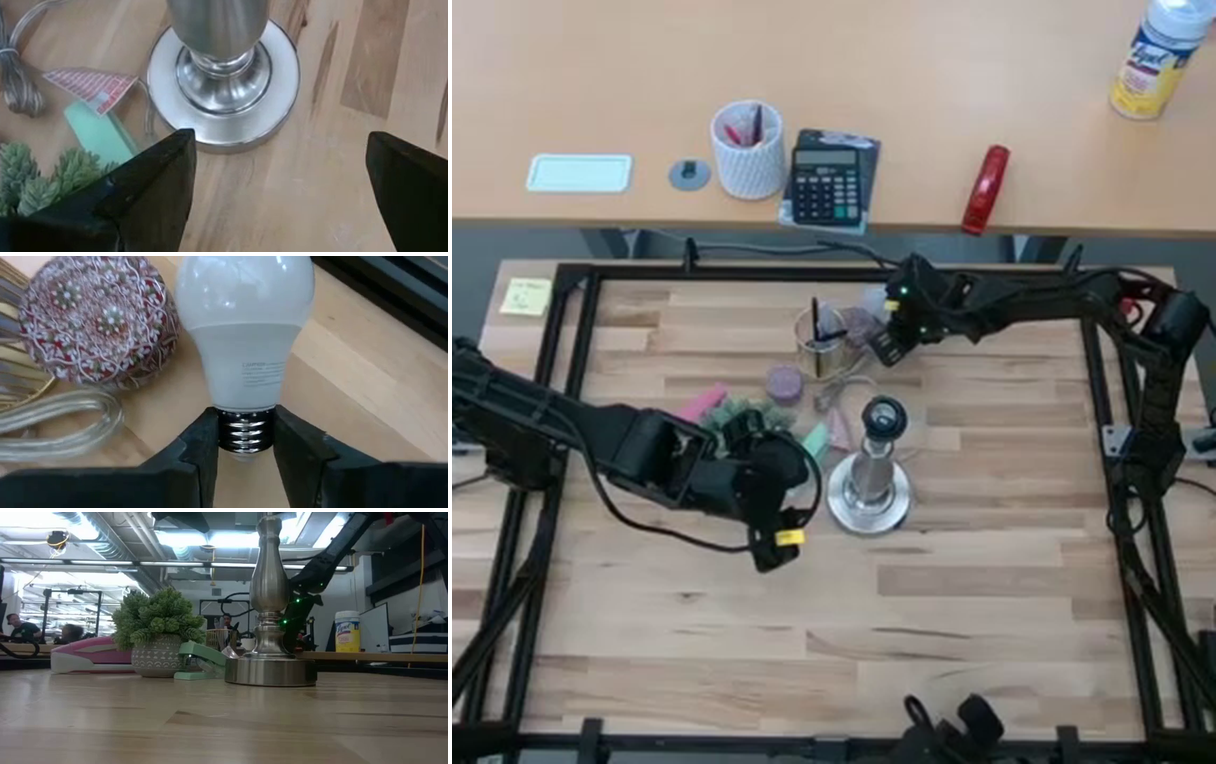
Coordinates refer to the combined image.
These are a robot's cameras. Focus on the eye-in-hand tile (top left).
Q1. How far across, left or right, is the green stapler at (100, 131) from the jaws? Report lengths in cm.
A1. 12.8 to the left

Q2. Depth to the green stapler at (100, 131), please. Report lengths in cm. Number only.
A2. 32.2

